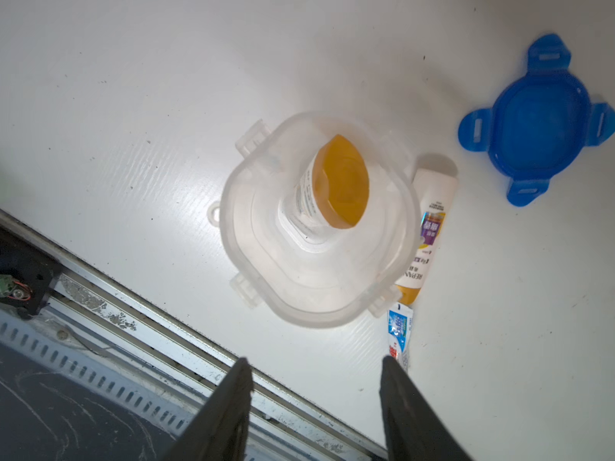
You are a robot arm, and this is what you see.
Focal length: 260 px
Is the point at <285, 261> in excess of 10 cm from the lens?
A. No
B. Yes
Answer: B
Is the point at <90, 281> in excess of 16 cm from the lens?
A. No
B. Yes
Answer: B
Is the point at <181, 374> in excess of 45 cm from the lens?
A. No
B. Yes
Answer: A
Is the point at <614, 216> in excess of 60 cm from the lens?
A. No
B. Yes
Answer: A
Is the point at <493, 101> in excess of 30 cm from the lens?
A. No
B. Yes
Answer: A
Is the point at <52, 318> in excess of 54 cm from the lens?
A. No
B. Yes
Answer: A
